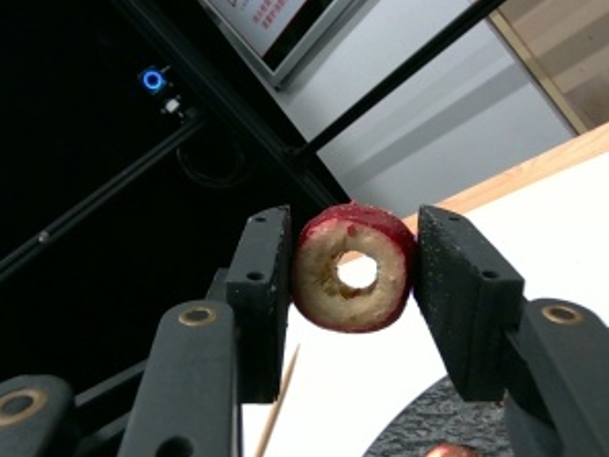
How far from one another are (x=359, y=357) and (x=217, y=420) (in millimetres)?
336

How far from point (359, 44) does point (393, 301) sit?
1.498 m

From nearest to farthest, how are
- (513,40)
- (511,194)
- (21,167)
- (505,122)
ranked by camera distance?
(511,194)
(21,167)
(513,40)
(505,122)

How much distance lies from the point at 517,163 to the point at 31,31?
1.500 meters

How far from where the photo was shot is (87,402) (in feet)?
0.205

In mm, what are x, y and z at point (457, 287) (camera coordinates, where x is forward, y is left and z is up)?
(80, -28, -11)

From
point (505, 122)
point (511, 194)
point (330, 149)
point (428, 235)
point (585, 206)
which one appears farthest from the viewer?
point (330, 149)

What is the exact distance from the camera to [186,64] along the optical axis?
53.14 inches

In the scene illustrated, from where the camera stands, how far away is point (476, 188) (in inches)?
19.50

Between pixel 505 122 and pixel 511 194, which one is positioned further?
pixel 505 122

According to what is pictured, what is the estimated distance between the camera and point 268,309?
0.073 m

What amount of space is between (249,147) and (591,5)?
105.6 centimetres

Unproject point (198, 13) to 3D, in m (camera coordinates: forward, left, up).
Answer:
(1.435, 0.340, 0.693)

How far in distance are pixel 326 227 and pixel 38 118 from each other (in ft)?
4.330

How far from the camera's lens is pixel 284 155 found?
4.862 ft

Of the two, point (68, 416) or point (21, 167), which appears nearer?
point (68, 416)

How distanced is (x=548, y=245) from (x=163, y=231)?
1.172m

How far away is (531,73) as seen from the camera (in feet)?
4.301

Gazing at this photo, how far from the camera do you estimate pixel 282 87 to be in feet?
5.474

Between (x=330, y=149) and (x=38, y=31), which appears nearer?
(x=38, y=31)

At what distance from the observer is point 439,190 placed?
1647 millimetres

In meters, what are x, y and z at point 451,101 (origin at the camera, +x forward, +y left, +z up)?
(1.447, -0.485, 0.417)

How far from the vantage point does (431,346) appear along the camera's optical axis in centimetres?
30.6
